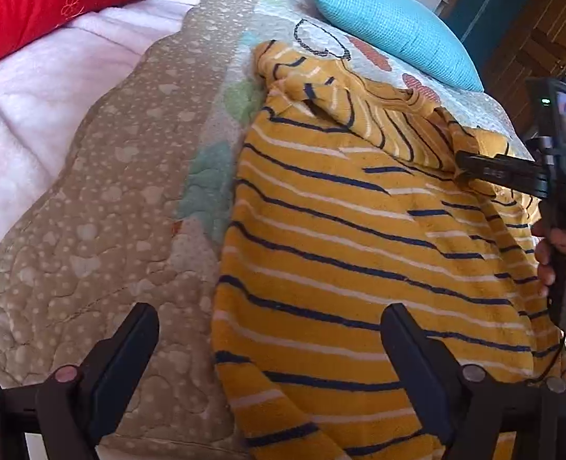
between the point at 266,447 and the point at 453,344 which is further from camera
The point at 453,344
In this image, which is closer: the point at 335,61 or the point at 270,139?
The point at 270,139
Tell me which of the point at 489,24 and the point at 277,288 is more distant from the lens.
The point at 489,24
